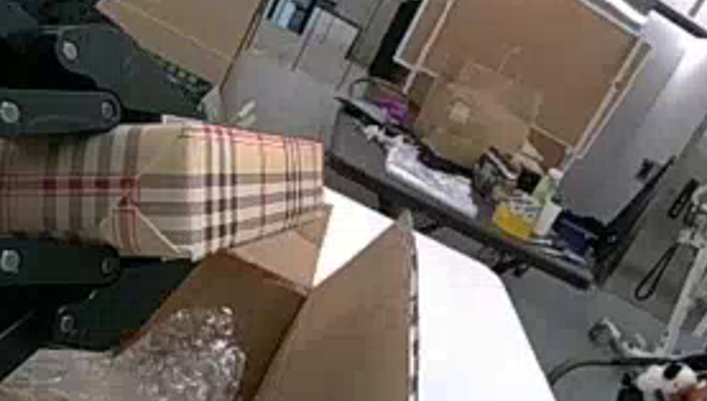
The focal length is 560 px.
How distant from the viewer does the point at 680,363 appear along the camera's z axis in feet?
3.549

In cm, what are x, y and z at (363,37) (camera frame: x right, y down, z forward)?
(13.4, -192.1, 648.7)

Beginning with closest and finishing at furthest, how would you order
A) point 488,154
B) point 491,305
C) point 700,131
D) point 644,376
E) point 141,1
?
point 491,305 < point 644,376 < point 488,154 < point 141,1 < point 700,131

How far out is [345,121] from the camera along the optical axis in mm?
1685

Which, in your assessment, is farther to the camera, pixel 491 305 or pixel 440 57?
pixel 440 57

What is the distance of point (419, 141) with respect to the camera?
1838 mm

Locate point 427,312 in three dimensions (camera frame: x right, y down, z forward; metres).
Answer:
(0.084, 0.125, 0.617)

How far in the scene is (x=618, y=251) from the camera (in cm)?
428.5

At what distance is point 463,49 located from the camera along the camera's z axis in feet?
11.107

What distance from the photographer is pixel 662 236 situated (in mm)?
4243

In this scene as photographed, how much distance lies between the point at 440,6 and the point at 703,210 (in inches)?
79.43

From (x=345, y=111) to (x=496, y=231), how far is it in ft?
2.187

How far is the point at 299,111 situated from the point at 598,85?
1955mm

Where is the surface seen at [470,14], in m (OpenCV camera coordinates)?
(0.724, -1.148, 3.313)

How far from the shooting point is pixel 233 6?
3.427m

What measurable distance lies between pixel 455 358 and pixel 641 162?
176.57 inches

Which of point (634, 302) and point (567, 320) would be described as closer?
point (567, 320)

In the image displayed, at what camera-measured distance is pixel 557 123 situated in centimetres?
357.8

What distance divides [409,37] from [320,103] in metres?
0.682

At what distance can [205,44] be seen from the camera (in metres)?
3.461

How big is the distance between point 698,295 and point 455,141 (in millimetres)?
2180

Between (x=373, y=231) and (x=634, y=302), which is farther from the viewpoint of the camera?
(x=634, y=302)

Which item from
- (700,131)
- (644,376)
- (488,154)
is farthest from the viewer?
(700,131)
